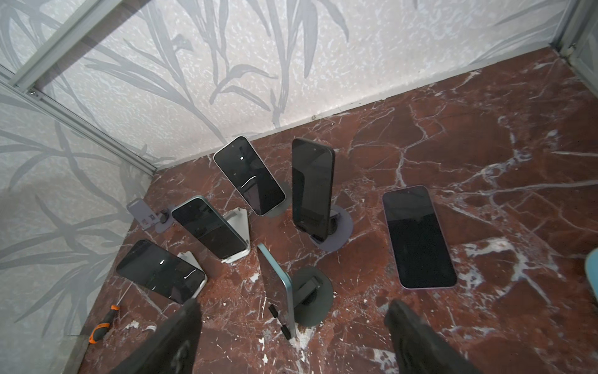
the marble relative offset (hand frame) (millimetres) ... 327 right / 6 up / 288 forward
the phone at pixel (420, 248) forward distance from tips along the tool axis (millimetres) ... 179
sideways move to the phone at pixel (420, 248) (millimetres) ... 187 right
